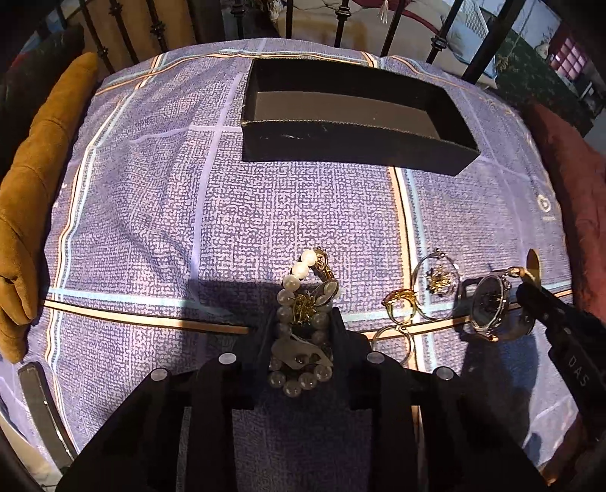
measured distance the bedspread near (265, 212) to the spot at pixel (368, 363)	11.7 cm
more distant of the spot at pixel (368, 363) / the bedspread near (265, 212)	the bedspread near (265, 212)
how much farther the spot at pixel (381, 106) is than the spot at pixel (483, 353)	6.3 cm
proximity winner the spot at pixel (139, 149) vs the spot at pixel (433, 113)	the spot at pixel (139, 149)
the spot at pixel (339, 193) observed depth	16.5 cm
